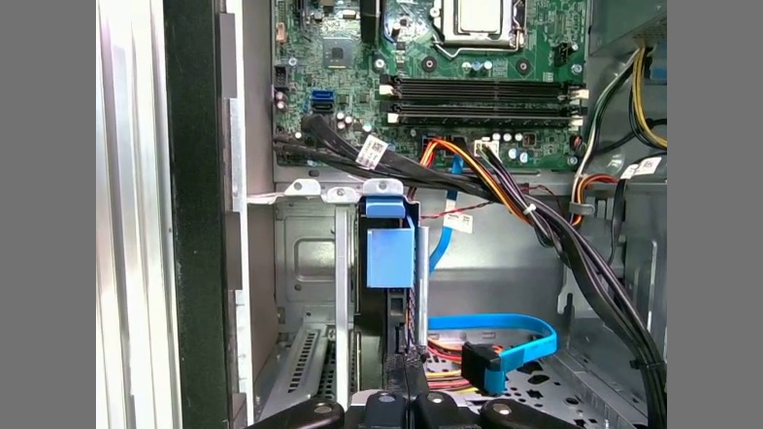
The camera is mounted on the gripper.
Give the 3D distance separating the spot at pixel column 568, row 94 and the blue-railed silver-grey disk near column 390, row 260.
Roughly 21.8 cm.

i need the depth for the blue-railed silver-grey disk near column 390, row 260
16.8 cm.

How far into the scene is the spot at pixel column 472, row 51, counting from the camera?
The depth is 29.9 cm.

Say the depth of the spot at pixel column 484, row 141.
About 28.4 cm from the camera.

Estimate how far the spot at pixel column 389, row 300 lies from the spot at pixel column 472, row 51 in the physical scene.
Close to 21.8 cm.

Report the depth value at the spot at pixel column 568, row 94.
Looks like 29.4 cm.

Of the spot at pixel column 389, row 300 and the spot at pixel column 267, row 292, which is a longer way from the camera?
Probably the spot at pixel column 267, row 292.

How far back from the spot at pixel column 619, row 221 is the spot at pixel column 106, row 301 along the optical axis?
7.3 cm.

